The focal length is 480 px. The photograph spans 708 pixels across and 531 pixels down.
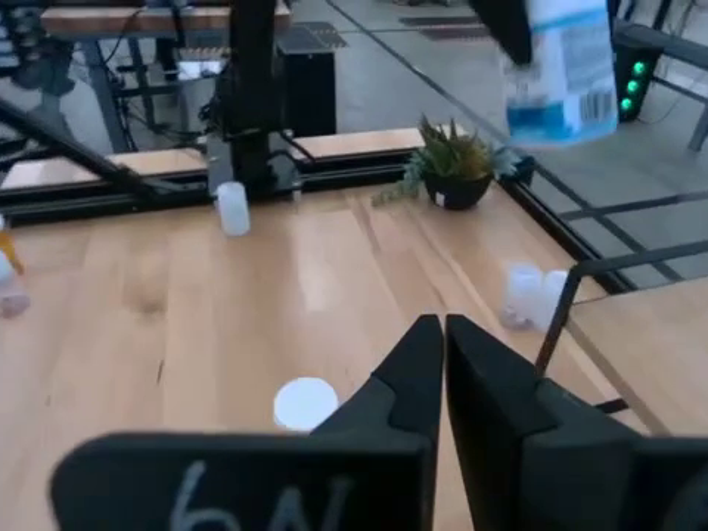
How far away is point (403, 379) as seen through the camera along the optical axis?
2.96 inches

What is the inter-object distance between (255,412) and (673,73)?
4263 millimetres

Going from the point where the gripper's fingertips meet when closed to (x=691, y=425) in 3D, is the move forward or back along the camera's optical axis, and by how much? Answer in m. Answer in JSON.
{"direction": "forward", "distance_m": 0.121}

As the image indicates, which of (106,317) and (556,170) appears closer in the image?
(106,317)

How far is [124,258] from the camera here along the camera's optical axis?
0.585m

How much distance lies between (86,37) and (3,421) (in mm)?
1768

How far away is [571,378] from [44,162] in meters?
0.806

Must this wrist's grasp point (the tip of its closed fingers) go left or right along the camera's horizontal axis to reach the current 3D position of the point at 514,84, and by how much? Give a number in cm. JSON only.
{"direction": "right", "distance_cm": 5.6}

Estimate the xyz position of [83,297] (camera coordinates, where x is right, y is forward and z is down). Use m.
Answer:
(-0.289, 0.531, 0.034)

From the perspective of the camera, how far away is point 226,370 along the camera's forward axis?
451 mm

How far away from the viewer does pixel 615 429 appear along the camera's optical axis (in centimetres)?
5.9

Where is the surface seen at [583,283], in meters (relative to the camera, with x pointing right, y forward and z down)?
(0.273, 0.544, 0.022)

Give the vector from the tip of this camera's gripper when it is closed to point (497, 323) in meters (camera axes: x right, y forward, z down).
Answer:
(0.135, 0.388, 0.044)

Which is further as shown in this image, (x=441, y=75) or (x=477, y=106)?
(x=441, y=75)

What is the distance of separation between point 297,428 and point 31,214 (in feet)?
1.663

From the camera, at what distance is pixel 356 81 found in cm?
390.8

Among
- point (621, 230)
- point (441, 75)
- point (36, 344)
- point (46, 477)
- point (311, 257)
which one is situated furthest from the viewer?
point (441, 75)

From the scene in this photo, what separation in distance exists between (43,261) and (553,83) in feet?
1.951

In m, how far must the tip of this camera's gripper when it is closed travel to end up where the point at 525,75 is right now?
0.157

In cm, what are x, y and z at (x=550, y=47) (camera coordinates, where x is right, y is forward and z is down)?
(8.5, 19.8, -9.4)

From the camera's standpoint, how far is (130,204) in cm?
66.0

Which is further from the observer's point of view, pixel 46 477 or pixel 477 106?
pixel 477 106

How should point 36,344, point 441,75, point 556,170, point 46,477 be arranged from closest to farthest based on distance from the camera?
point 46,477 < point 36,344 < point 556,170 < point 441,75

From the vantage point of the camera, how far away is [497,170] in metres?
0.630

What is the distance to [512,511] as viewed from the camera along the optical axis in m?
0.064

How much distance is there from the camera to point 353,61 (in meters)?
4.379

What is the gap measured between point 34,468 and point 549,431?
43.7cm
